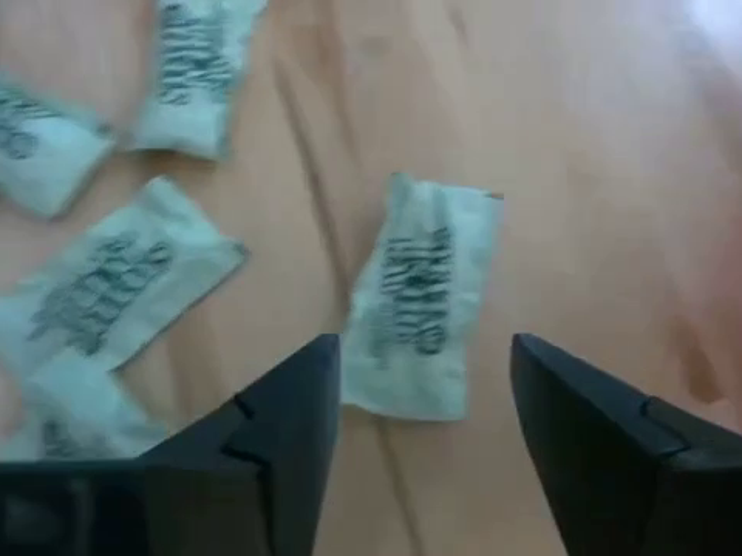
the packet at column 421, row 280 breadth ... 31 mm.
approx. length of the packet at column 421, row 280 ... 58 mm.
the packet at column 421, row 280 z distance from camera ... 124 mm.
